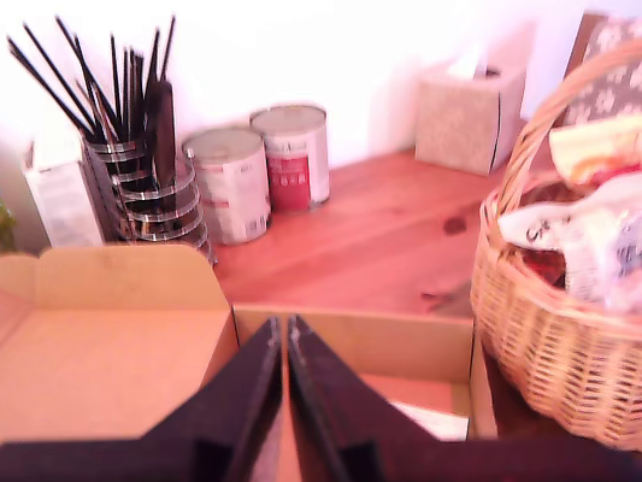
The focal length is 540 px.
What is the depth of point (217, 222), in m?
0.653
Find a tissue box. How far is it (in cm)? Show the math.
Position in the image: (469, 123)
Opposite edges: (467, 170), (471, 79)
Span in pixels = sqrt((471 - 467)**2 + (170 - 79)**2) = 91 px
Real span ~ 12.4 cm
Depth = focal length * real span / span in pixels = 540 * 12.4 / 91 = 73.6 cm
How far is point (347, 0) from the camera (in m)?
0.712
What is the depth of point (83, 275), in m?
0.495
